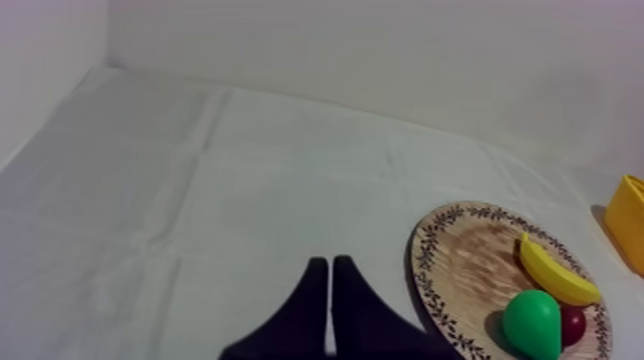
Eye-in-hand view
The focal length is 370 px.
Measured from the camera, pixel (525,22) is 611 mm away.
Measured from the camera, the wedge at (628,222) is 561 mm away.
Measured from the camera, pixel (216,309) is 295 mm away.
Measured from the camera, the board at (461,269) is 405 mm away.
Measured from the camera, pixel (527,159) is 741 mm away.
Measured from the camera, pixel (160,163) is 431 mm away.
